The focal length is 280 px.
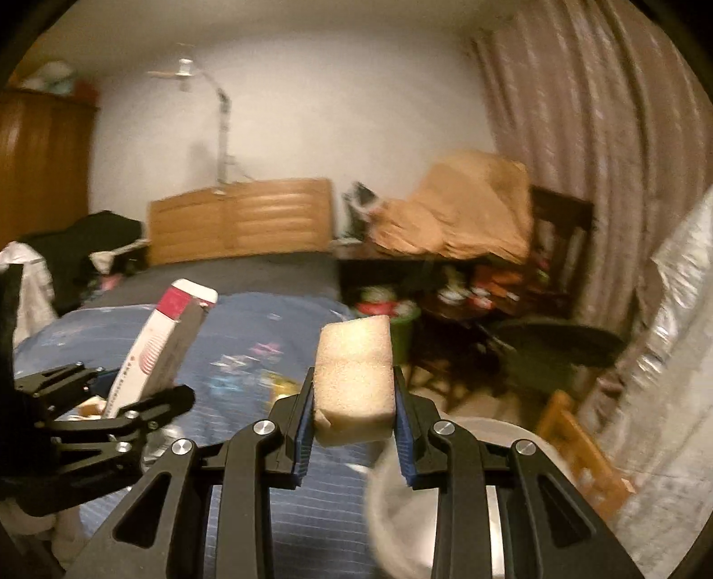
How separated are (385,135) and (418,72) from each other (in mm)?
682

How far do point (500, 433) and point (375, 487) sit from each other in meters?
0.194

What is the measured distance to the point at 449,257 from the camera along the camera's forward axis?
1.309m

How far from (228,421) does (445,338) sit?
1095 millimetres

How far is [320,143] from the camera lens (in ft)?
5.837

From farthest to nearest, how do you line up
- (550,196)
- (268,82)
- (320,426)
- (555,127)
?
(268,82) → (555,127) → (550,196) → (320,426)

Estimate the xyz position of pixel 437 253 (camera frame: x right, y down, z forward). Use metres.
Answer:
(0.399, -0.178, 1.324)

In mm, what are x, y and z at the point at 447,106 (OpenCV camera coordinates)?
(712, -1457, 1753)

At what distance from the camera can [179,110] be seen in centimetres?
151.5

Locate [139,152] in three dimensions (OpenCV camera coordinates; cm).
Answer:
(-177.2, -116.6, 154.7)

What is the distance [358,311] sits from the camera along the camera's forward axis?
137.8 centimetres

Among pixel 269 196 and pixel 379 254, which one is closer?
pixel 379 254

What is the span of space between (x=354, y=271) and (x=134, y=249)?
5.214 ft

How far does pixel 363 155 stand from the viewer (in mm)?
1838

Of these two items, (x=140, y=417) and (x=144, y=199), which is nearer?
(x=140, y=417)

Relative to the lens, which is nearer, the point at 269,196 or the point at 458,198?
the point at 458,198

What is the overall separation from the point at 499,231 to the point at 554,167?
516 millimetres

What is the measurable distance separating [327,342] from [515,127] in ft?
6.278

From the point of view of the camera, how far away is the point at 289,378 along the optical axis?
0.496 metres

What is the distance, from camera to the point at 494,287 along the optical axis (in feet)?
4.122

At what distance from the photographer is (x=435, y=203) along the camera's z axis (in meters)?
1.577

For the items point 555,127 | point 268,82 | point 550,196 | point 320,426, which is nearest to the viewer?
point 320,426

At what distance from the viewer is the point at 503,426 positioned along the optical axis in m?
0.316
